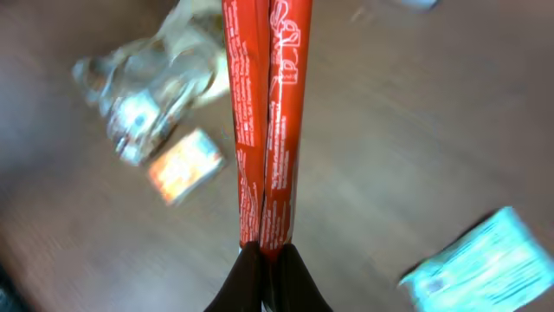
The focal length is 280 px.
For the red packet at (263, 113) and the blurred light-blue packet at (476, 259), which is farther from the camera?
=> The blurred light-blue packet.
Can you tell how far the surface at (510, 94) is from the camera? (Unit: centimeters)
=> 32.1 cm.
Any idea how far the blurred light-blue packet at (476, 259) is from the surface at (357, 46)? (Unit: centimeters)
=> 27.2 cm.
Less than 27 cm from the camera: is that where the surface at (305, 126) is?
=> No.
